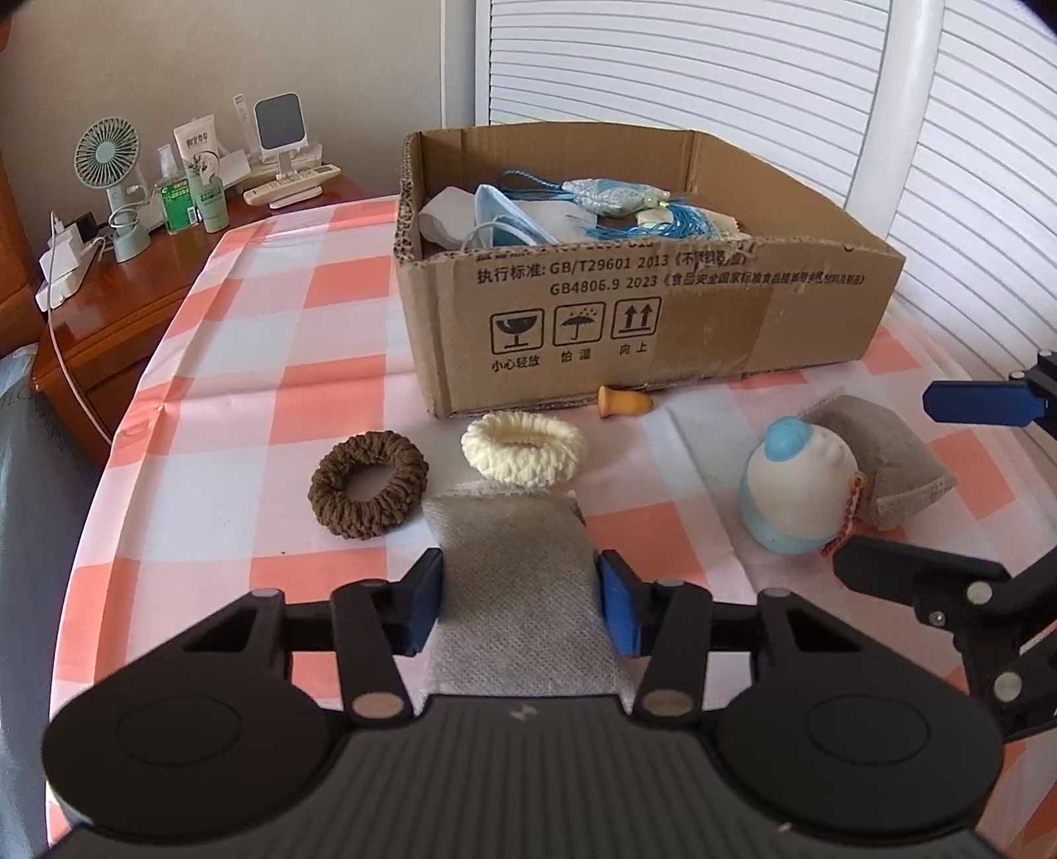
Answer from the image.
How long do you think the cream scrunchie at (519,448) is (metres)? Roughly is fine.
0.04
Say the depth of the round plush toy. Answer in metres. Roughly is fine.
0.14
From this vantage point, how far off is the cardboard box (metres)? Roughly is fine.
0.18
